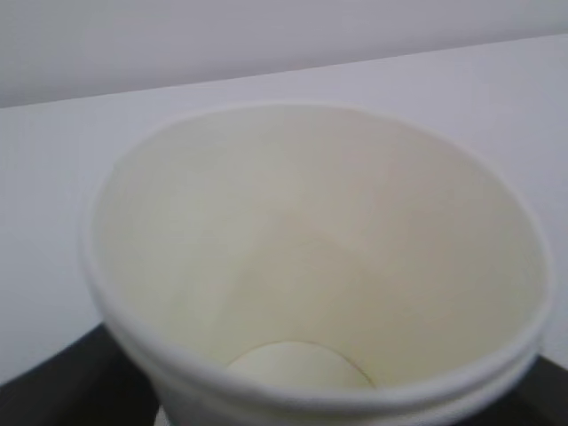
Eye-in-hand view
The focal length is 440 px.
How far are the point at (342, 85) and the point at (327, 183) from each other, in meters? Roughly 0.249 meters
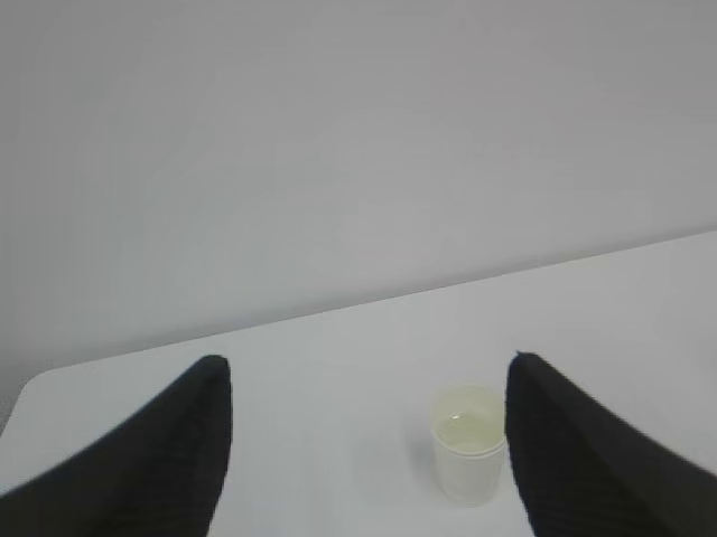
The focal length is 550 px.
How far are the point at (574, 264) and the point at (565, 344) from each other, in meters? Roughly 0.160 meters
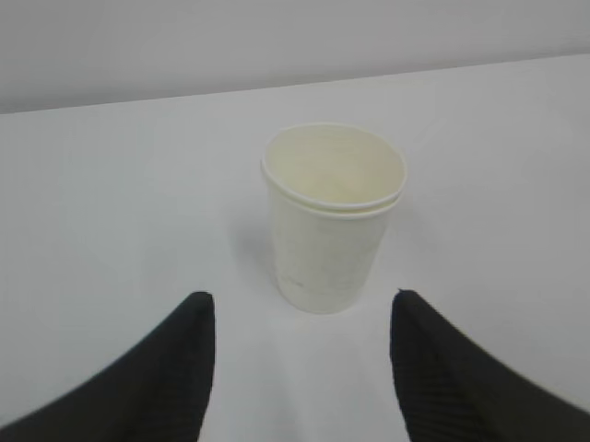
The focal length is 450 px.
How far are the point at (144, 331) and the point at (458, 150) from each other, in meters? Roughly 0.293 meters
